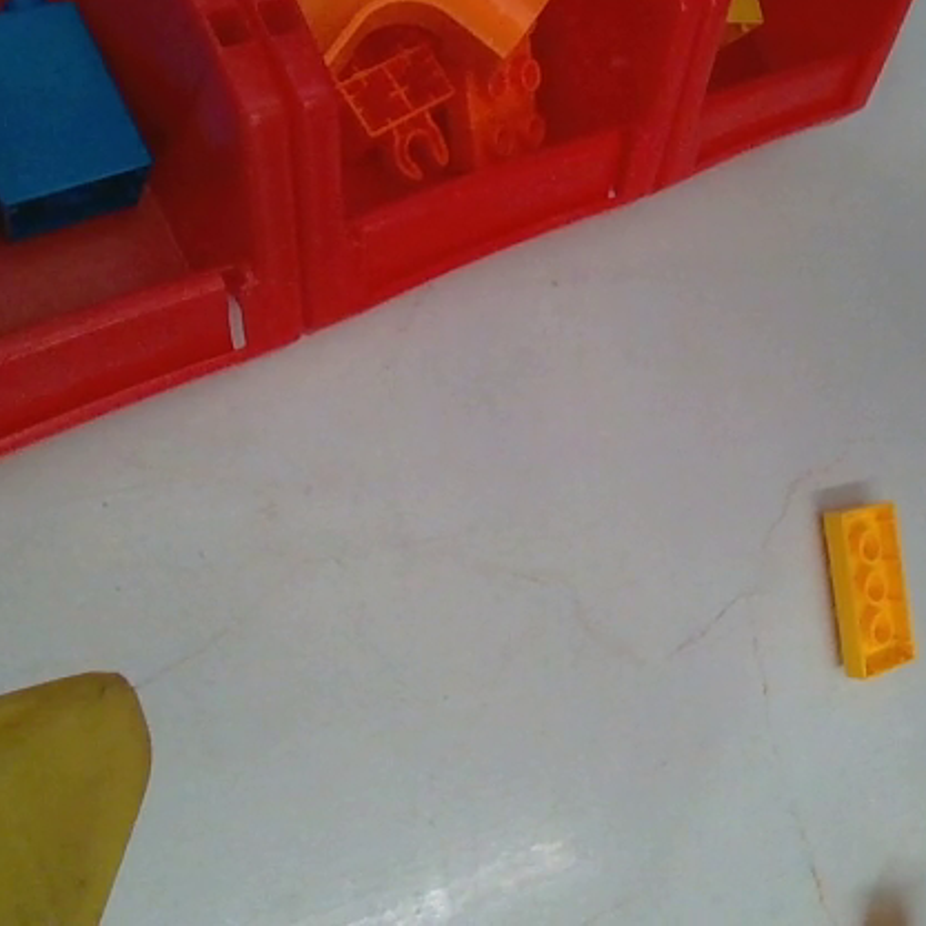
In which lateral direction, left or right, does the flat yellow brick sit relative to the gripper?
right
Please report the distance between the lens and the flat yellow brick. (Unit: millimeters)
around 338 millimeters
